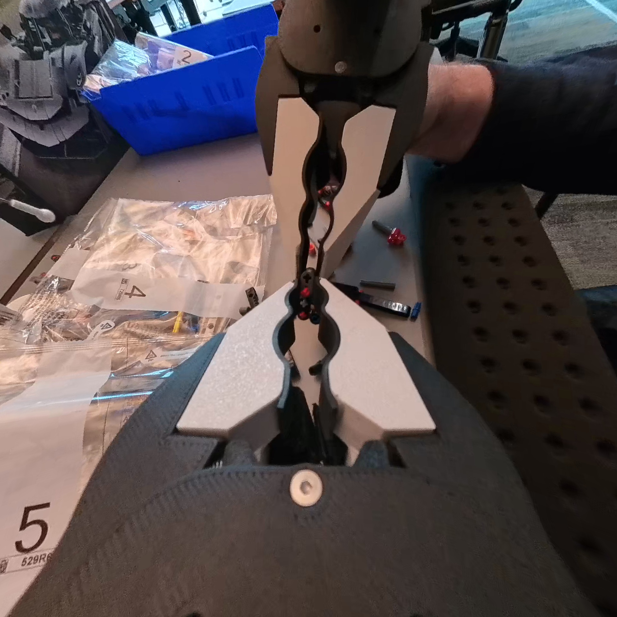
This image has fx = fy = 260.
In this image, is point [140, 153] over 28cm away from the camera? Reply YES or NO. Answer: YES.
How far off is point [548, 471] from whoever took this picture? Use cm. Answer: Depth: 13.6cm.
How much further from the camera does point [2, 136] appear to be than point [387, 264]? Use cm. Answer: Close to 8.5cm.
